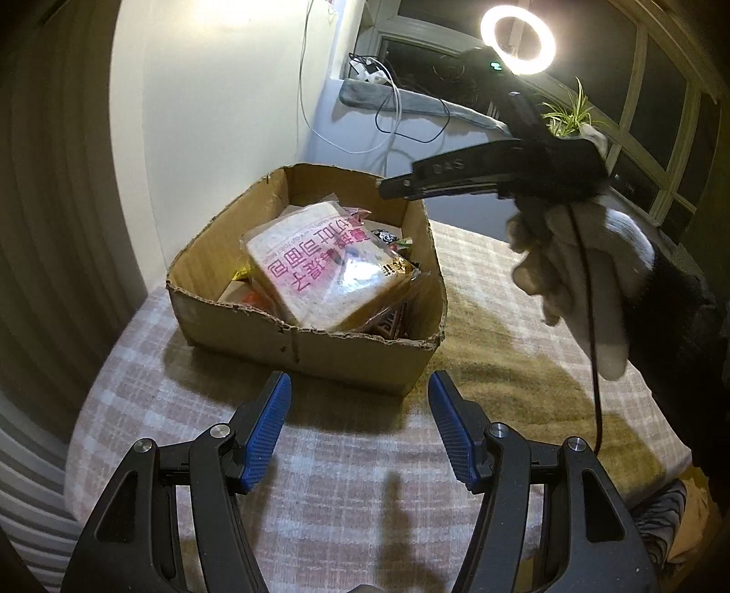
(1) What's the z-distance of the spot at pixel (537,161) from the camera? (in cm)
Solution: 11.5
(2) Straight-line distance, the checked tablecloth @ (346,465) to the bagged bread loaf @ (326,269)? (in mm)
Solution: 121
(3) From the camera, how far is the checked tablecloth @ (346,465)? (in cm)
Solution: 14.3
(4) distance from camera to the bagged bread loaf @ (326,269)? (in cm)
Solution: 18.0
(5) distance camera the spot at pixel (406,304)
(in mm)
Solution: 227
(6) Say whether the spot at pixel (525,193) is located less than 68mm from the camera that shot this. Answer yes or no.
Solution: No.
